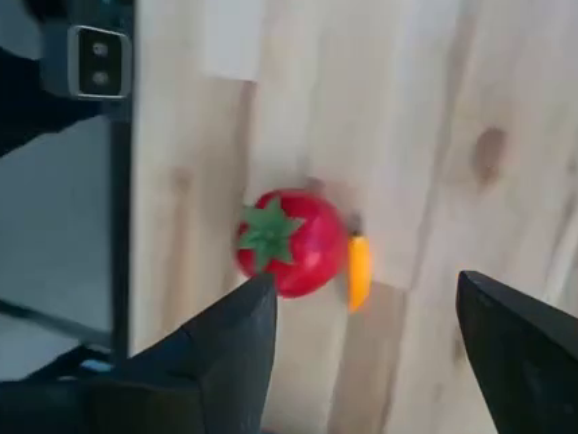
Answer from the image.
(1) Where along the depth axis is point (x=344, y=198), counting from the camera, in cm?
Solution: 29.3 centimeters
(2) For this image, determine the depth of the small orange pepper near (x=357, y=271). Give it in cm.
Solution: 29.2 centimeters
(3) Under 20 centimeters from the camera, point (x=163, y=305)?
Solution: no
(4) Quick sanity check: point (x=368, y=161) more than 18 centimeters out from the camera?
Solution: yes
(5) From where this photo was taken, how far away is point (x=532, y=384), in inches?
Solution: 2.8 inches
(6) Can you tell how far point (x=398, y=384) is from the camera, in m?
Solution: 0.313 meters
